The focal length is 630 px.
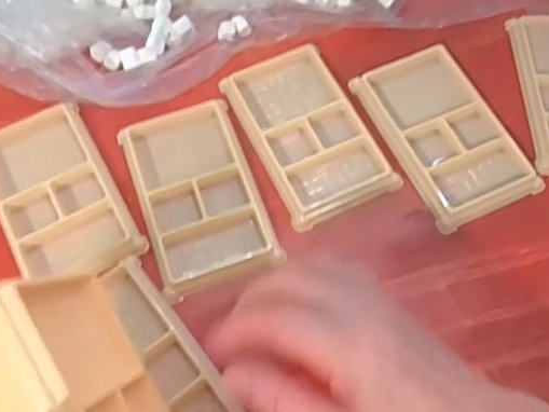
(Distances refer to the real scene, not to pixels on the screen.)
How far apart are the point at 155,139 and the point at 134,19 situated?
0.106 meters

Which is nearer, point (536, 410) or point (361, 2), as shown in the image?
point (536, 410)

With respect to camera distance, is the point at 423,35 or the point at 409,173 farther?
the point at 423,35

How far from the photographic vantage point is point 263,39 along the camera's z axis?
0.492m

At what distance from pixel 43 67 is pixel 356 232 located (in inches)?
9.79

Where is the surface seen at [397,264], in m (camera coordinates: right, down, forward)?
(0.081, 0.039, 0.410)

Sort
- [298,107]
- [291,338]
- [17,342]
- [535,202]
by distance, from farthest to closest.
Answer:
[298,107], [535,202], [291,338], [17,342]

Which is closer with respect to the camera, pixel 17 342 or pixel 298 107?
pixel 17 342

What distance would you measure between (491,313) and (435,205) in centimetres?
7.8

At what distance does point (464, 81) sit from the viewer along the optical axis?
456 millimetres

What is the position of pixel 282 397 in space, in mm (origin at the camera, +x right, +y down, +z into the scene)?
(3, 85, 279)

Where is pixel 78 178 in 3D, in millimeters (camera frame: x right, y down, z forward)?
(-136, -19, 443)

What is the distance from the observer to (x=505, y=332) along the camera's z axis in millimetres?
383

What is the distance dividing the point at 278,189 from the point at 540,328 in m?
0.190

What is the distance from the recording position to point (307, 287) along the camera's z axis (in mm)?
295

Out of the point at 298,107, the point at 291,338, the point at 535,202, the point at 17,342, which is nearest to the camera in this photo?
the point at 17,342

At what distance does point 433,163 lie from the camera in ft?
1.450

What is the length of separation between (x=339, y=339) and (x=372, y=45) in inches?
11.52

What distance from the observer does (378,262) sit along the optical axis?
1.353 ft

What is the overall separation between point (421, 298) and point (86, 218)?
227 millimetres

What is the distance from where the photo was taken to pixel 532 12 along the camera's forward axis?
491mm

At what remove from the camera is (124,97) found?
465 millimetres

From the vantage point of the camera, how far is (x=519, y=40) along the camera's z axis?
47.0 centimetres
